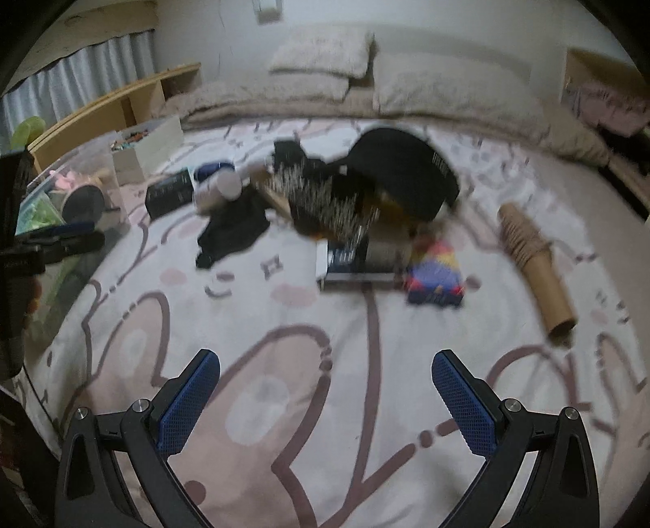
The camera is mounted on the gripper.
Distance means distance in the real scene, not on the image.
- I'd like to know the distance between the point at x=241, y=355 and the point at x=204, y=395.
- approx. 12.6 cm
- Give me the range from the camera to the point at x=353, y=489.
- approx. 13.2 cm
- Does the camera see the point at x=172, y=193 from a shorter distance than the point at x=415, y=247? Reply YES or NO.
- NO
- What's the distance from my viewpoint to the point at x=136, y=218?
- approx. 41.0 cm
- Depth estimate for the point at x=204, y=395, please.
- approx. 8.9 cm
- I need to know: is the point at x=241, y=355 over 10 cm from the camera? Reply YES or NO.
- YES
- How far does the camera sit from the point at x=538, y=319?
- approx. 20.2 cm
